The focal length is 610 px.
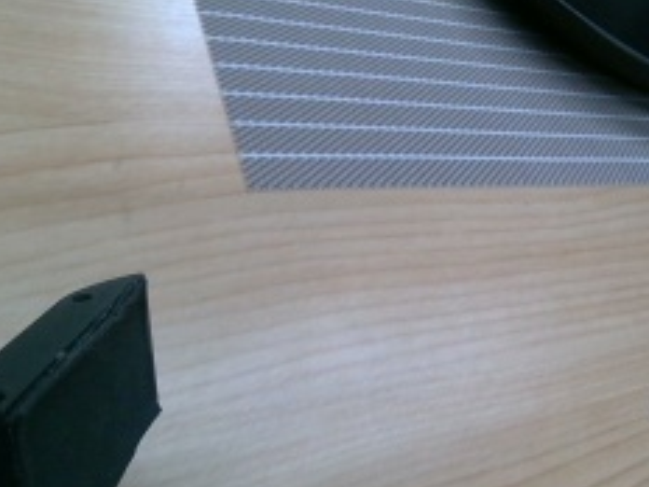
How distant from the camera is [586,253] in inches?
8.16

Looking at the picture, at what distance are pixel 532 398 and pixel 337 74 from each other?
0.414ft

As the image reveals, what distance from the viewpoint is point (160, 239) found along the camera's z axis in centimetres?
15.5

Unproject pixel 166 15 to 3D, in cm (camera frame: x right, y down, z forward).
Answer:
(-5.1, -7.4, 20.4)

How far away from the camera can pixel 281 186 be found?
0.585 ft

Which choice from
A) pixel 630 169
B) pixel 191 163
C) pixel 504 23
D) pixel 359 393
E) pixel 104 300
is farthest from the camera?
pixel 504 23

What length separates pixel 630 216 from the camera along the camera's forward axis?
0.228 meters

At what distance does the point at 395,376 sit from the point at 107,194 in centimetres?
8.7

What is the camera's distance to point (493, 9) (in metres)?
0.283

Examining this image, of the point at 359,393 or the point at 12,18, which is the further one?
the point at 12,18

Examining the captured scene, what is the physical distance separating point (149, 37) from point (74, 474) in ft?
0.509

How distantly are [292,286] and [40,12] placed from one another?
112 mm

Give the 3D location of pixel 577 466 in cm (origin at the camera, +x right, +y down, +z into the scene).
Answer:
(6.8, 6.0, 15.7)

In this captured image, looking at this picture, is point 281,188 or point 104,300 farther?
point 281,188

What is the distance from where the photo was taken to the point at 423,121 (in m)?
0.218

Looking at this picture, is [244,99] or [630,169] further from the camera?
[630,169]

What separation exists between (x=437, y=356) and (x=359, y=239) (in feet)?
0.133

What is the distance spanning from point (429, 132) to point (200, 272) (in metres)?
0.103

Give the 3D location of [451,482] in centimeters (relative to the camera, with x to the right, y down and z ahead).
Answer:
(3.1, 5.8, 14.3)

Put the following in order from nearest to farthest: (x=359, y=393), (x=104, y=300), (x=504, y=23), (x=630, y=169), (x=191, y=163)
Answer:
(x=104, y=300), (x=359, y=393), (x=191, y=163), (x=630, y=169), (x=504, y=23)

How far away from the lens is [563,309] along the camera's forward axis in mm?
189

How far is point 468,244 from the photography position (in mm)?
190

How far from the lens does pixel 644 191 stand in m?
0.242
